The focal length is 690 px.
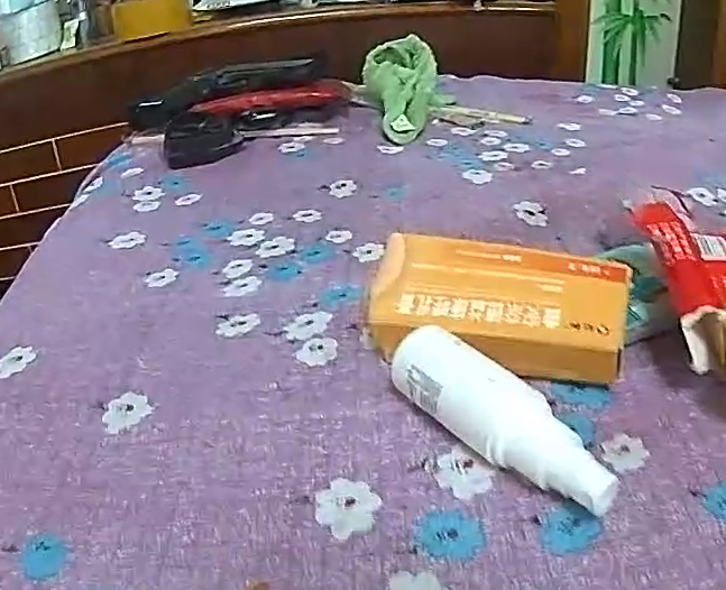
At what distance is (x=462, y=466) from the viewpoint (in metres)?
0.238

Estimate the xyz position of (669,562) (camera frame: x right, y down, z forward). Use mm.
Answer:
(98, 82, 191)

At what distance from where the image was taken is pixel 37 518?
229mm

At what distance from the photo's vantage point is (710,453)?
0.232 metres

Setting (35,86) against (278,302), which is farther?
(35,86)

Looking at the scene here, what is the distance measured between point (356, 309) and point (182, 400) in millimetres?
96

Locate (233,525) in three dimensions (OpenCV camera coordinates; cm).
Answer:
(-4.5, 7.6, 22.1)

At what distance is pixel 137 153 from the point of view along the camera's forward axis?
1.956ft

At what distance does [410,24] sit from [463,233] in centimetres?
56.3

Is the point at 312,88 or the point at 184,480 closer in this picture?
the point at 184,480

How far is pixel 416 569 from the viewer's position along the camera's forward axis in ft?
0.650

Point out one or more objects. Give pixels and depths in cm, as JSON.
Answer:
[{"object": "worktop", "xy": [242, 580], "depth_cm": 19.9}, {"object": "orange carton", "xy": [501, 305], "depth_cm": 27.4}, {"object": "white bottle", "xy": [501, 417], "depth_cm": 22.5}]

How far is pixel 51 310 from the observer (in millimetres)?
366

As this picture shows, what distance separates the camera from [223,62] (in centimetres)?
86.7

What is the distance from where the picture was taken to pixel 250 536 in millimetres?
216

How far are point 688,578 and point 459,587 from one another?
2.91 inches

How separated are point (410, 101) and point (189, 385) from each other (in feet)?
1.317

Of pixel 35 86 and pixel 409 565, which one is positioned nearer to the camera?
pixel 409 565
